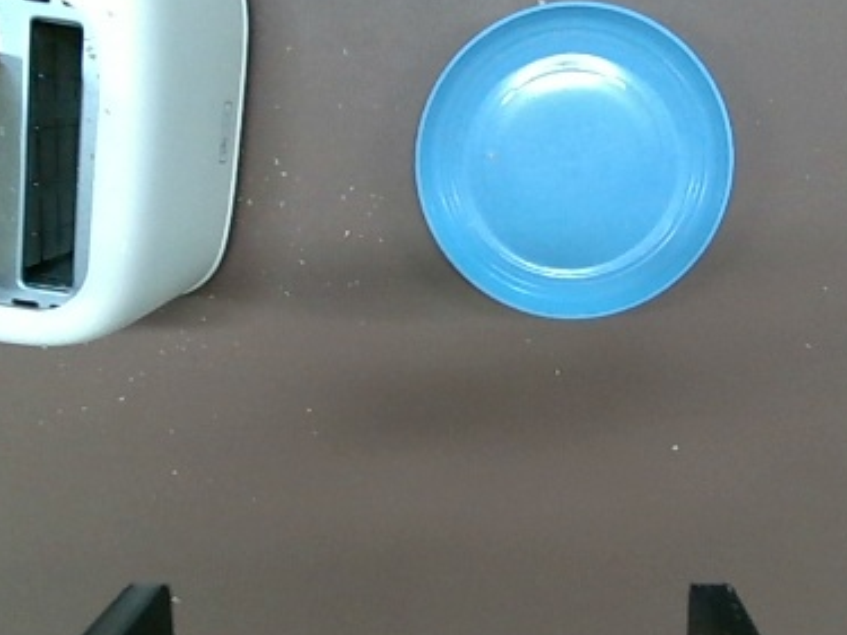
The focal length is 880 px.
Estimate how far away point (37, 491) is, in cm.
62.6
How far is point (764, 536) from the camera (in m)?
0.625
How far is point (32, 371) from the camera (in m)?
0.608
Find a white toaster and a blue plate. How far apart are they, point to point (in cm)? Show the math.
White toaster: at (166, 102), depth ≈ 42.9 cm
Blue plate: at (577, 161), depth ≈ 56.6 cm
Offset in the image plane ≈ 21.6 cm
Depth offset = 56.6 − 42.9 = 13.7 cm
Distance = √(offset in the image plane² + depth offset²) = √(21.6² + 13.7²) = 25.6 cm
